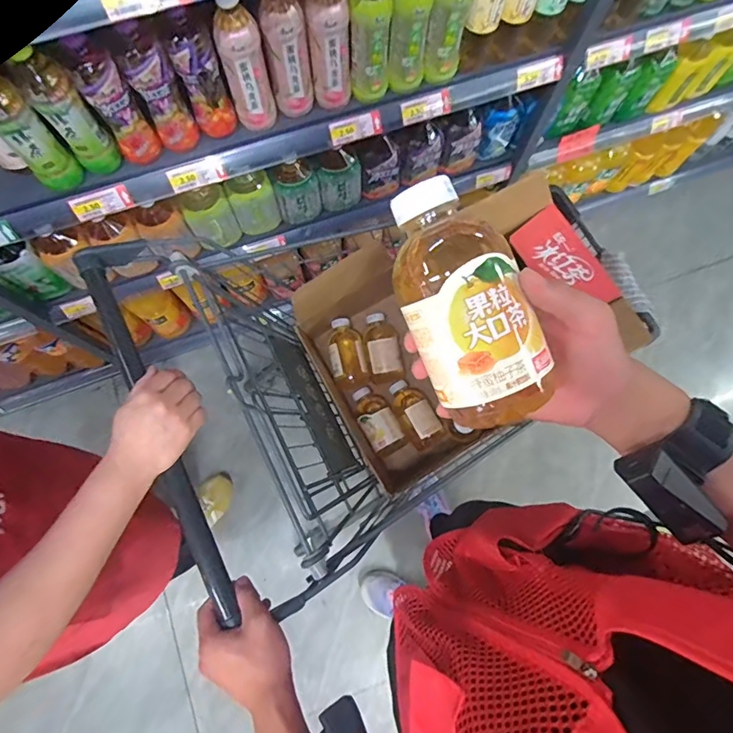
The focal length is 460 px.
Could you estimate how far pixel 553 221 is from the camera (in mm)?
766

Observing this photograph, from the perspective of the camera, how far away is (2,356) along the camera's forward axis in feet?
3.839

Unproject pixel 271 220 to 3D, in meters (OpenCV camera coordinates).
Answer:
(-0.213, -0.326, 1.033)

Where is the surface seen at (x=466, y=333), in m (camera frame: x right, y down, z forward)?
(0.058, -0.019, 0.265)

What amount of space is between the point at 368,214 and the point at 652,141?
0.873 metres

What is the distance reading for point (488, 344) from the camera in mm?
265

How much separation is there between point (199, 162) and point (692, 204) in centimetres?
171.0

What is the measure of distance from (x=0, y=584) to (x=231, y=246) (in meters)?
0.801

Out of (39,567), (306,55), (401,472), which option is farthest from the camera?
(401,472)

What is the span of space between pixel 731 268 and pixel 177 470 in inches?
74.44

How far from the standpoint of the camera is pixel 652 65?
100.8 cm

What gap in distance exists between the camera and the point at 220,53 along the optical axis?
67.7cm

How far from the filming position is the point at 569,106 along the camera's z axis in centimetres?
106.3

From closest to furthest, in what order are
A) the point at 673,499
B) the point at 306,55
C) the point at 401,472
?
1. the point at 673,499
2. the point at 306,55
3. the point at 401,472

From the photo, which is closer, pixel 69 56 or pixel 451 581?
pixel 451 581

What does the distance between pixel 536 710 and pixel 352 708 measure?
0.669ft

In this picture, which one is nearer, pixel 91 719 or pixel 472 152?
pixel 472 152

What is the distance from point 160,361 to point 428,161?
96.3 cm

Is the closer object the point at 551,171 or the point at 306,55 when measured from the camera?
the point at 306,55

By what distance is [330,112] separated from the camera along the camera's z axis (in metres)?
0.811

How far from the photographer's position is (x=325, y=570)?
0.545m

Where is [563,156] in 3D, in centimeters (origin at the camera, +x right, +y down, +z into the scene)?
(50.1, -53.4, 117.4)

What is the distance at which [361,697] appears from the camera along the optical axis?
1.230m
